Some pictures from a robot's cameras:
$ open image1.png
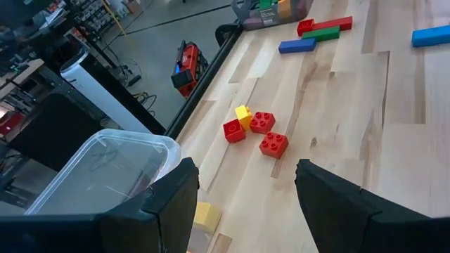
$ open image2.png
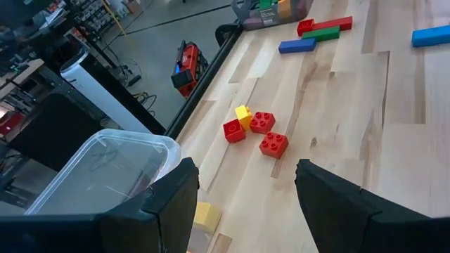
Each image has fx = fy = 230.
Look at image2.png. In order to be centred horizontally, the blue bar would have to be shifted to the left.
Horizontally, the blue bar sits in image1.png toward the right.
